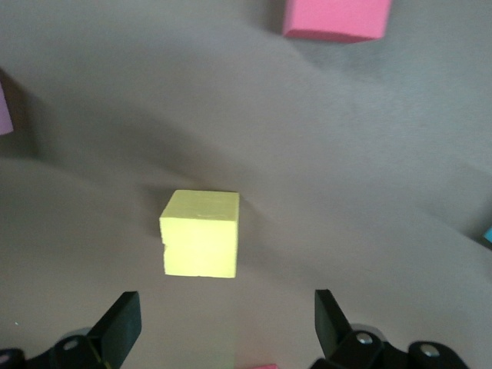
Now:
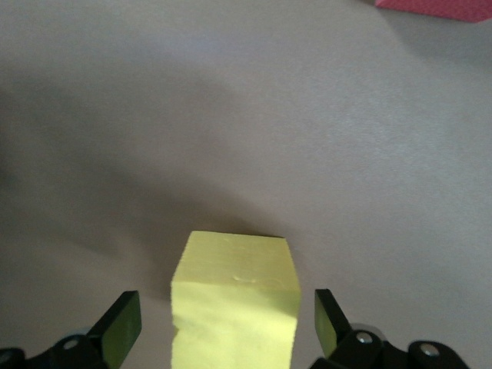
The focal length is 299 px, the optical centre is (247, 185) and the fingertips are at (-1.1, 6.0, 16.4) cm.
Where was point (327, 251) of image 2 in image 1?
[268, 201]
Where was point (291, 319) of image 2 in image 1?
[232, 238]
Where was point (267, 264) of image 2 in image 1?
[220, 207]
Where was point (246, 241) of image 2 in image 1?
[210, 194]
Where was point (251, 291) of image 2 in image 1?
[207, 222]
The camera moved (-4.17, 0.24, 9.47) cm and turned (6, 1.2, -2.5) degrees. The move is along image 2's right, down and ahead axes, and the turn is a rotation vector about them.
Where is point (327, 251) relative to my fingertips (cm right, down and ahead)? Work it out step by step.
Match in image 1: (268, 201)
Lens distortion: small
With the camera's turn undone = (268, 201) rotated by (-6, -1.2, 2.5) degrees = (261, 233)
Parallax in x = 261 - 327 = -66 px
Pixels from centre = 261 - 247 = 14 px
Depth = (focal length × move right - pixels from centre × move ahead) / parallax = (299 × (-4.17) - 14 × 9.47) / (-66) = (-1246.83 - 132.58) / (-66) = -1379.41 / (-66) = 20.9 cm
Right of the camera = (x - centre x) × depth / focal length = (327 - 247) × 20.9 / 299 = 5.6 cm
Down from the camera = (y - centre y) × depth / focal length = (251 - 185) × 20.9 / 299 = 4.6 cm
From the fingertips = (right, down, depth) - fingertips = (5.6, 4.6, 20.9) - (-1.1, 6.0, 16.4) = (6.7, -1.4, 4.5) cm
Between the fingers? no
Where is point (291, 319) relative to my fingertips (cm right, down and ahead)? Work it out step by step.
Match in image 1: (232, 238)
Lens distortion: small
With the camera's turn undone = (232, 238) rotated by (-6, -1.2, 2.5) degrees = (222, 270)
Parallax in x = 222 - 291 = -69 px
Pixels from centre = 222 - 247 = -25 px
Depth = (focal length × move right - pixels from centre × move ahead) / parallax = (299 × (-4.17) - (-25) × 9.47) / (-69) = (-1246.83 - (-236.75)) / (-69) = -1010.08 / (-69) = 14.6 cm
Right of the camera = (x - centre x) × depth / focal length = (291 - 247) × 14.6 / 299 = 2.1 cm
Down from the camera = (y - centre y) × depth / focal length = (319 - 185) × 14.6 / 299 = 6.5 cm
From the fingertips = (right, down, depth) - fingertips = (2.1, 6.5, 14.6) - (-1.1, 6.0, 16.4) = (3.2, 0.5, -1.8) cm
Between the fingers? maybe
